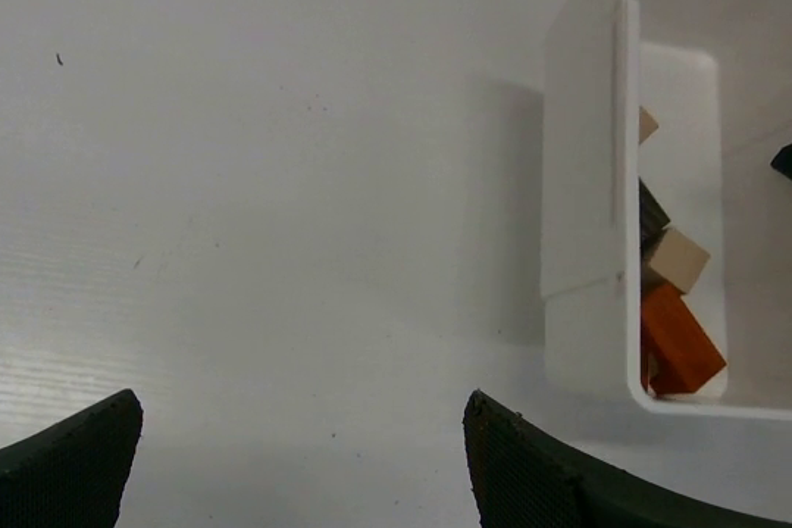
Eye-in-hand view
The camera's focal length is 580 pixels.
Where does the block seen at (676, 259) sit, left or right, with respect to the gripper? right
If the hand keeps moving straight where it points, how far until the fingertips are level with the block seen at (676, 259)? around 174 mm
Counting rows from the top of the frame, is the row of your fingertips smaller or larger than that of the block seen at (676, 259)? larger
